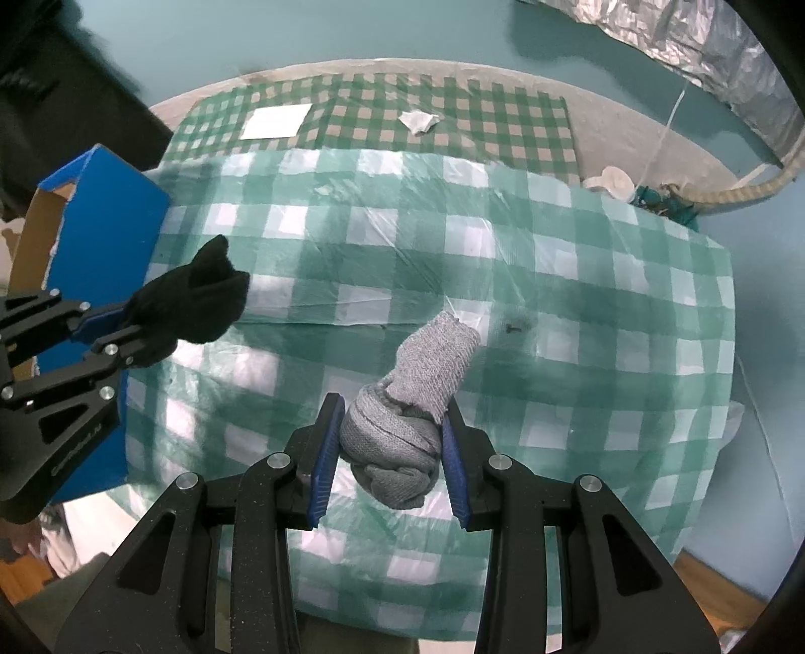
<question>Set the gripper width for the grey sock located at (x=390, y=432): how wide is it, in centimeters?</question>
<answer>approximately 3.0 cm</answer>
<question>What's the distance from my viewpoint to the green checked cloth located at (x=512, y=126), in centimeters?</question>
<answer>approximately 56.3 cm</answer>
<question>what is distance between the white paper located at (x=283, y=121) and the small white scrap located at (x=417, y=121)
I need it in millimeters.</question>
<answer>approximately 348 mm</answer>
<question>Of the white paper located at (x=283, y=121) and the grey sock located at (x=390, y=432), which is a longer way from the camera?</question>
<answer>the white paper</answer>
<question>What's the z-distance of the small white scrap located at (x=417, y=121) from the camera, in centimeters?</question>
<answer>approximately 57.8 cm</answer>
